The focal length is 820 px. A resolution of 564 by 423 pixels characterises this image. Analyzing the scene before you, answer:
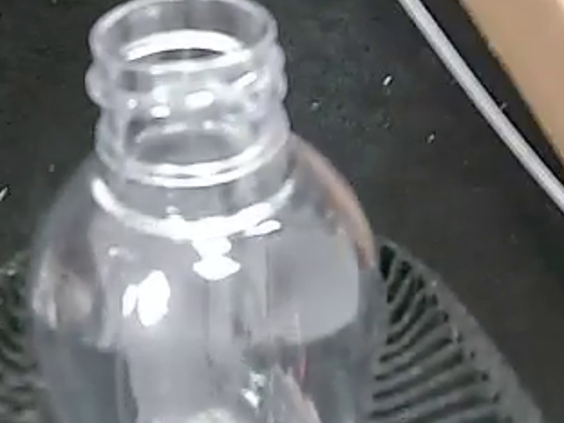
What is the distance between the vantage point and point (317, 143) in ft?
0.75

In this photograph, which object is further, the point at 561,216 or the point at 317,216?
the point at 561,216

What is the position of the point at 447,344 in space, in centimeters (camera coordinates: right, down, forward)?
(2.1, 1.6, 10.5)

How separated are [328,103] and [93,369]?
141mm

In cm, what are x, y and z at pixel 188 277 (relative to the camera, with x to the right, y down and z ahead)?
(-1.1, 0.8, 10.1)

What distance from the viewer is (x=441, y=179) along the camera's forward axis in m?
0.24

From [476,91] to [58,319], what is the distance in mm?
160

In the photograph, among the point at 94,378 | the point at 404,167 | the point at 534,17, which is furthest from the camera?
the point at 404,167

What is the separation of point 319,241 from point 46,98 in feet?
0.44

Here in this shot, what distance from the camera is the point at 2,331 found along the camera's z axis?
105mm

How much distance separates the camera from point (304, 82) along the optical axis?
0.744ft

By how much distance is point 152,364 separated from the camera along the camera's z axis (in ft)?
0.33

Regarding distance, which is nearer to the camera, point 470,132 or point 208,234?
point 208,234

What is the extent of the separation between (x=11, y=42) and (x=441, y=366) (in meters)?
0.16

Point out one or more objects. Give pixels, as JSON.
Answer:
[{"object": "clear uncapped bottle", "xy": [188, 176]}]

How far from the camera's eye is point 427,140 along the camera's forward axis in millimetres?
234

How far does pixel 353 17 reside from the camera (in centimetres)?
22.6

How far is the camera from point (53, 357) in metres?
0.10
